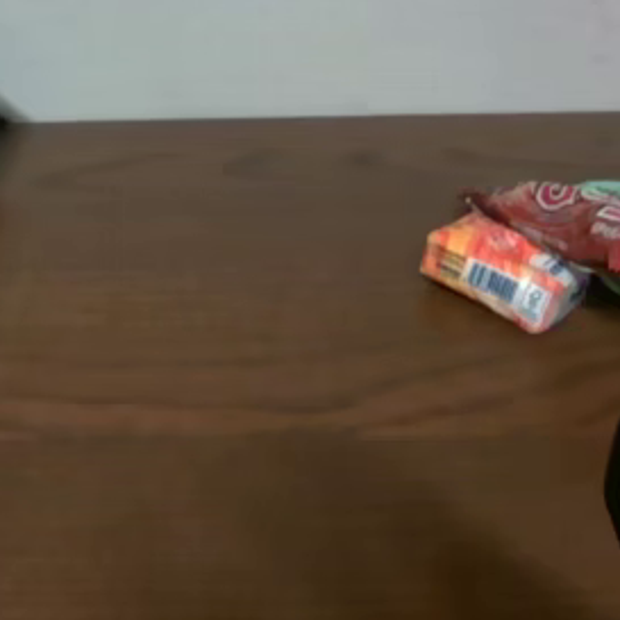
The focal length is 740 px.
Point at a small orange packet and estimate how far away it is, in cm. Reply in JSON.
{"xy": [503, 269], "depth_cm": 37.5}
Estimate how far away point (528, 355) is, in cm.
36.2
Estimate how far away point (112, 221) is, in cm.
48.4
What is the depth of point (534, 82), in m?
0.607
